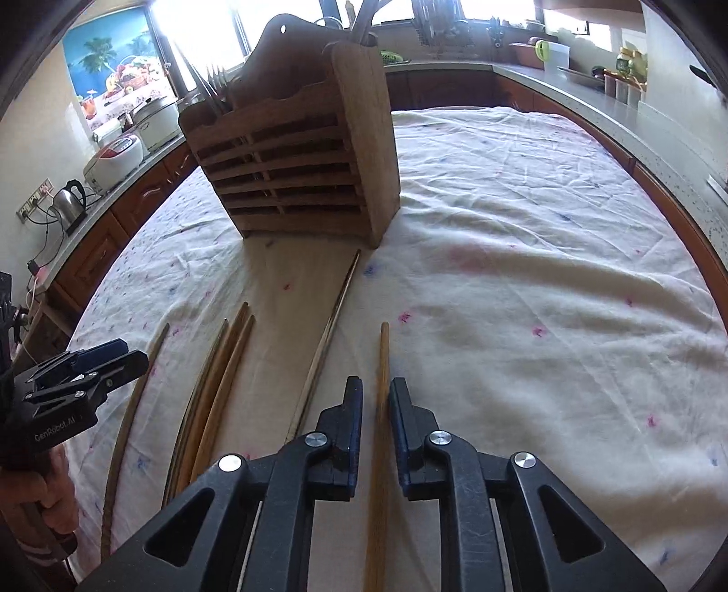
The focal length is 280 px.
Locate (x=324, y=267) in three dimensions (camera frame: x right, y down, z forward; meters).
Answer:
(-0.031, -0.031, 0.190)

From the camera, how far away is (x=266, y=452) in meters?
0.121

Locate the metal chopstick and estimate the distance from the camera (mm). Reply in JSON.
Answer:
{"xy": [335, 319], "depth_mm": 161}

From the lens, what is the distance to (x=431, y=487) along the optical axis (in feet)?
0.222

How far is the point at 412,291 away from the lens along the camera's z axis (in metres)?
0.163

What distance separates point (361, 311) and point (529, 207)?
6.37 inches

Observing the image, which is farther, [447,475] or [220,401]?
[220,401]

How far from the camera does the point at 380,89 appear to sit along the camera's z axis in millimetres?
138

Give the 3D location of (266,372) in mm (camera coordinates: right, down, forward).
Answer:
(-58, 34, 149)

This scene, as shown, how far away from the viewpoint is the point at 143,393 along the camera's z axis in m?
0.154

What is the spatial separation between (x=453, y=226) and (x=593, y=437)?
0.538 ft

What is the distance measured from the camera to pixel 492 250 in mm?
169

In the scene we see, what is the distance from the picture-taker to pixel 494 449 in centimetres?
10.3

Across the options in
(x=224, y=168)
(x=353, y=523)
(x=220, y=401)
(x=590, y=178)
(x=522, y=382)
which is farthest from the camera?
(x=590, y=178)

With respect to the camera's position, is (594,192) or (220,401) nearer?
(220,401)

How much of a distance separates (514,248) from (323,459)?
16.6 centimetres

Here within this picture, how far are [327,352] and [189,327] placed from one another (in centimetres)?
12.1

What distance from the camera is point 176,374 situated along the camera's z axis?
0.159 m
